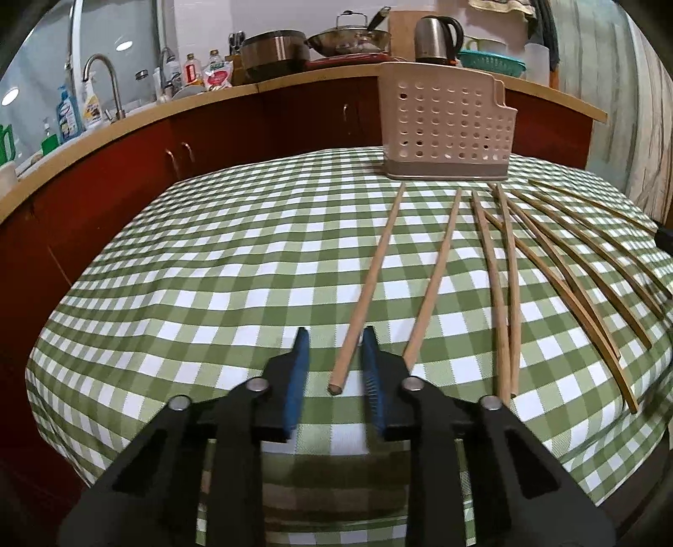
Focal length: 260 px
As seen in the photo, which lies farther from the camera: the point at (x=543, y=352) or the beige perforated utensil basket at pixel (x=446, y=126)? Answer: The beige perforated utensil basket at pixel (x=446, y=126) is further.
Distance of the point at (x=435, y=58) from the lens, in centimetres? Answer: The point at (x=435, y=58) sits about 60.0 centimeters away.
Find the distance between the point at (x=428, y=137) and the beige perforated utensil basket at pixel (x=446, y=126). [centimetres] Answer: Around 2.7 centimeters, point to point.
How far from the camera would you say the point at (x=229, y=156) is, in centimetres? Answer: Estimated at 70.7 centimeters.
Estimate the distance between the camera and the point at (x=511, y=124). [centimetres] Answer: Roughly 24.2 centimeters.
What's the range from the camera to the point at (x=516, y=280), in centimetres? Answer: It's about 14.1 centimeters away.
